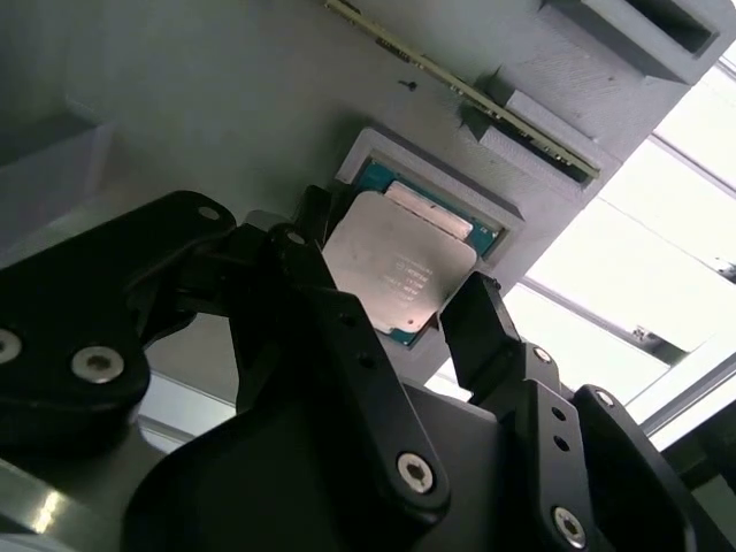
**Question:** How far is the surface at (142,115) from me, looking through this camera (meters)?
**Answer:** I'd say 0.138 m.

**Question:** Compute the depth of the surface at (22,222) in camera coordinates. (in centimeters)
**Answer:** It's 12.3 cm away.

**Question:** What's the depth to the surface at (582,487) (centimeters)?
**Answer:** Estimated at 7.7 cm.

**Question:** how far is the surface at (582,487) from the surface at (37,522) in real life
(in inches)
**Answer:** ~3.1 in

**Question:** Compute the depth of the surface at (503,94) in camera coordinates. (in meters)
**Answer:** The depth is 0.119 m.

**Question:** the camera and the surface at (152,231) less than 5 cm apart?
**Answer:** No

